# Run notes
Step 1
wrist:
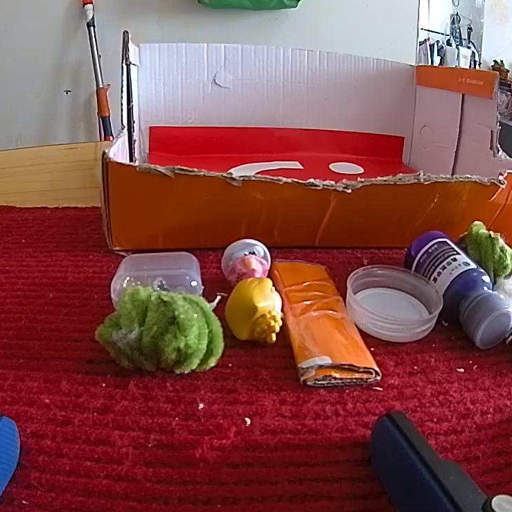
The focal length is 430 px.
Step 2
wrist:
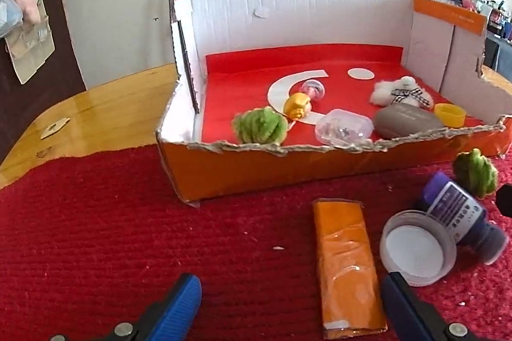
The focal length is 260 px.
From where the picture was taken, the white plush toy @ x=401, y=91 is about 218mm away.
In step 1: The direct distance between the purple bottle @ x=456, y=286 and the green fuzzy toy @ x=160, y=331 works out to 118mm.
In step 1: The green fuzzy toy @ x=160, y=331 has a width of 26mm.
